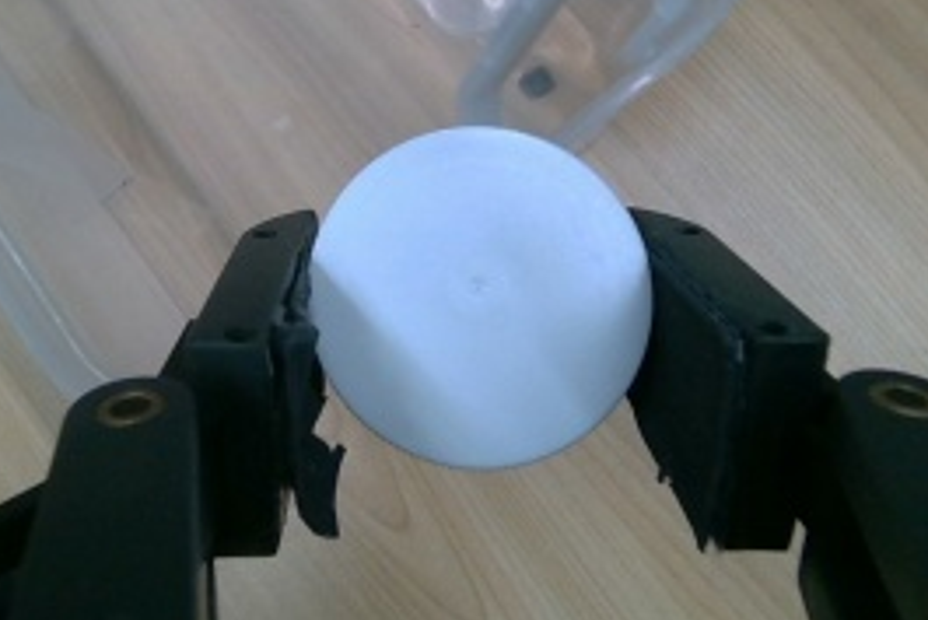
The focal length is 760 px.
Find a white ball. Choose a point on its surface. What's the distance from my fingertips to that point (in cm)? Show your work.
Where the fingertips would meet: at (465, 258), depth ≈ 11.2 cm
White ball: at (481, 260), depth ≈ 8.1 cm
Ahead = object depth − fingertip depth = 8.1 − 11.2 = -3.1 cm
Right of the fingertips ≈ -0.1 cm
Down from the fingertips ≈ -0.2 cm
Total distance = √(ahead² + right² + down²) = √((-3.1)² + (-0.1)² + (-0.2)²) = 3.1 cm
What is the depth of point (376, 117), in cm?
27.2
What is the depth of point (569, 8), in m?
0.28
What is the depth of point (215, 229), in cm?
26.7
